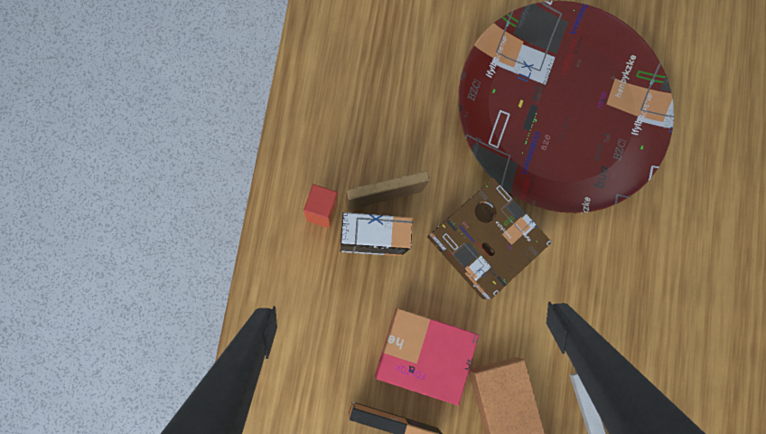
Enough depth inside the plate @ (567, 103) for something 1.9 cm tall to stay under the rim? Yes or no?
No
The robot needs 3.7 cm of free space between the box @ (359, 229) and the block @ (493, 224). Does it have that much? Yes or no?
No
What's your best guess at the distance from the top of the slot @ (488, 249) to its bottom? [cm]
~0.7 cm
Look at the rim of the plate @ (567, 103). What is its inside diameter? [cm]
~17.2 cm
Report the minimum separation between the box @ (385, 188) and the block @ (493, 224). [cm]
~2.8 cm
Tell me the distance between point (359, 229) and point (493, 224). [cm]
~10.5 cm
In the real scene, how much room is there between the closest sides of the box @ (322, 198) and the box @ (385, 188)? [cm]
~0.6 cm
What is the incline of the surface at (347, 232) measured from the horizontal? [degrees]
~1 degree
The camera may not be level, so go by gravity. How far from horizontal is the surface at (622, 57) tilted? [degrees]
~17 degrees
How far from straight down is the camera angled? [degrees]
~10 degrees
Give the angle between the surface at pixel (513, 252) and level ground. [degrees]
~0 degrees
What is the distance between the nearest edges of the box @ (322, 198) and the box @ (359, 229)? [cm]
~0.8 cm
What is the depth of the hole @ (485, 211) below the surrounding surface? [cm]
~0.7 cm
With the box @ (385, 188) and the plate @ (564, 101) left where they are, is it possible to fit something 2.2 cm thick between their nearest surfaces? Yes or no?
Yes
